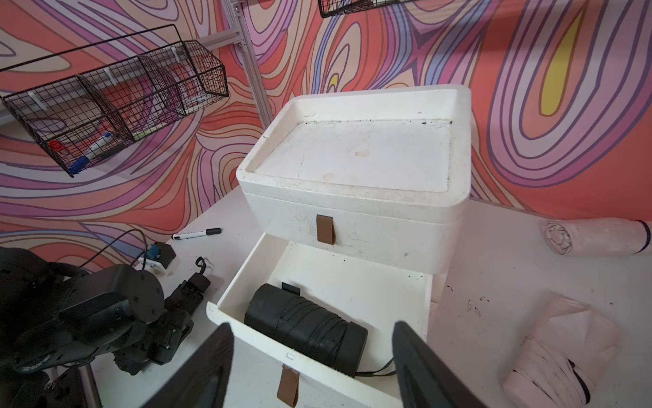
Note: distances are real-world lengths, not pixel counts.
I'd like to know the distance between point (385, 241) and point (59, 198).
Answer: approx. 70.2 centimeters
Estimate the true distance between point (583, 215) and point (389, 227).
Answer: approx. 49.5 centimeters
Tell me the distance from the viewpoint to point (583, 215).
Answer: approx. 44.7 centimeters
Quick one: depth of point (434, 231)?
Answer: approx. 21.7 centimeters
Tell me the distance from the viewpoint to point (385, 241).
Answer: approx. 25.2 centimeters
